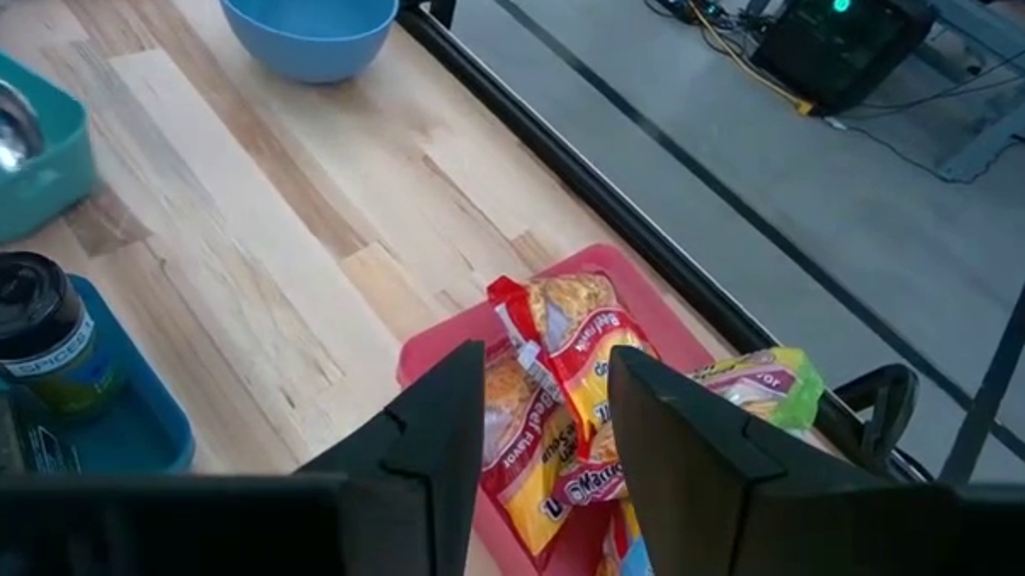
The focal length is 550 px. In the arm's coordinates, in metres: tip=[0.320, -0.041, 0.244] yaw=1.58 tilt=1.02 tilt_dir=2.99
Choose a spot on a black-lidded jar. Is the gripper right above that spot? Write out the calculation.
Black-lidded jar: pixel (24, 323)
Where the gripper would land: (403, 569)
Offset right in the picture ≈ -0.179 m
Offset up in the picture ≈ 0.070 m
Picture right, in the arm's axes = (cos(yaw), sin(yaw)) = (cos(1.58), sin(1.58)) = (-0.009, 1.000)
Picture up, in the arm's axes = (-sin(yaw), cos(yaw)) = (-1.000, -0.009)
Move = offset right × picture right + offset up × picture up = -0.179 × (-0.009, 1.000) + 0.070 × (-1.000, -0.009) = (-0.068, -0.180) m
New position = tip + move = (0.320, -0.041) + (-0.068, -0.180) = (0.252, -0.221) m
Length of the move = √((-0.068)² + (-0.180)²) = 0.192 m
Lined up (within 0.02 m)? 0.192 ≥ 0.02, so no
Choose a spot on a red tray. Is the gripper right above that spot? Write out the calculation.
Red tray: pixel (473, 327)
Where the gripper would land: (403, 569)
Offset right in the picture ≈ 0.023 m
Offset up in the picture ≈ 0.126 m
Picture right, in the arm's axes = (cos(yaw), sin(yaw)) = (cos(1.58), sin(1.58)) = (-0.009, 1.000)
Picture up, in the arm's axes = (-sin(yaw), cos(yaw)) = (-1.000, -0.009)
Move = offset right × picture right + offset up × picture up = 0.023 × (-0.009, 1.000) + 0.126 × (-1.000, -0.009) = (-0.126, 0.022) m
New position = tip + move = (0.320, -0.041) + (-0.126, 0.022) = (0.194, -0.019) m
Length of the move = √((-0.126)² + 0.022²) = 0.128 m
Lined up (within 0.02 m)? 0.128 ≥ 0.02, so no
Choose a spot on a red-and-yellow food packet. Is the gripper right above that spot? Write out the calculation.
Red-and-yellow food packet: pixel (529, 437)
Where the gripper would land: (403, 569)
Offset right in the picture ≈ 0.061 m
Offset up in the picture ≈ 0.063 m
Picture right, in the arm's axes = (cos(yaw), sin(yaw)) = (cos(1.58), sin(1.58)) = (-0.009, 1.000)
Picture up, in the arm's axes = (-sin(yaw), cos(yaw)) = (-1.000, -0.009)
Move = offset right × picture right + offset up × picture up = 0.061 × (-0.009, 1.000) + 0.063 × (-1.000, -0.009) = (-0.064, 0.060) m
New position = tip + move = (0.320, -0.041) + (-0.064, 0.060) = (0.256, 0.019) m
Length of the move = √((-0.064)² + 0.060²) = 0.088 m
Lined up (within 0.02 m)? 0.088 ≥ 0.02, so no
